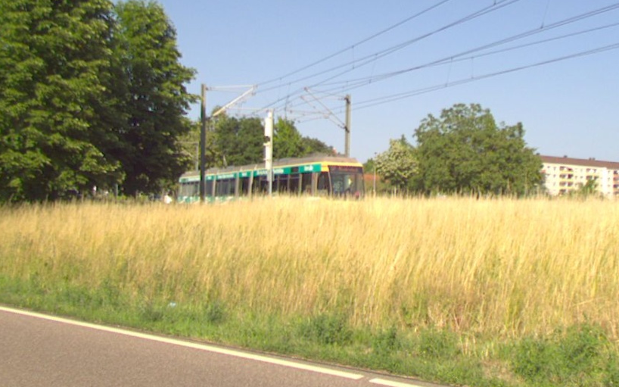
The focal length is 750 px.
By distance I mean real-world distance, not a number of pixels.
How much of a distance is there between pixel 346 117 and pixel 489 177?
3480 cm

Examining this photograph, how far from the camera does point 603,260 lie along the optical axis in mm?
8160

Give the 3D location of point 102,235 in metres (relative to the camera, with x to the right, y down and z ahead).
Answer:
(-4.17, 0.83, 15.14)

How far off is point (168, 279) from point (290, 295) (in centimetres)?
233

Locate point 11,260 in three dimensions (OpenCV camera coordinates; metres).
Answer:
(-5.54, 1.22, 13.99)

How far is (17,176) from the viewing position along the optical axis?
86.7 feet

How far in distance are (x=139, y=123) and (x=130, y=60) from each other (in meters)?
4.10

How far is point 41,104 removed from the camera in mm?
25820

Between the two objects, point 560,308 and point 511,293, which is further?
point 511,293

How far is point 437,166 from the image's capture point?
77470 mm

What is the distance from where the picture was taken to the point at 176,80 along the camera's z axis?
3454 centimetres

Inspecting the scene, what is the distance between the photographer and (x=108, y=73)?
29689 mm

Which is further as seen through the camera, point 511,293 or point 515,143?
point 515,143

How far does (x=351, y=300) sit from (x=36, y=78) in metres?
20.1

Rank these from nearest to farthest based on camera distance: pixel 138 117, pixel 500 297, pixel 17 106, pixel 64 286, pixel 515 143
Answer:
1. pixel 500 297
2. pixel 64 286
3. pixel 17 106
4. pixel 138 117
5. pixel 515 143

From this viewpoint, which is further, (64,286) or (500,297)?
(64,286)

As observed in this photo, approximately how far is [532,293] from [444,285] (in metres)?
1.44

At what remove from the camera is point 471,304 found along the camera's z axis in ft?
26.5

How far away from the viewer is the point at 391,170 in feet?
184

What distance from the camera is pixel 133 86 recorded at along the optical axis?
3369cm

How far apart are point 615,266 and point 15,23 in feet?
73.3

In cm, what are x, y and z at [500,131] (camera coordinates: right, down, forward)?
(1973, -626, 7819)

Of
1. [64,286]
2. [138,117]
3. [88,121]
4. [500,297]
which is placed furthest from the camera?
[138,117]
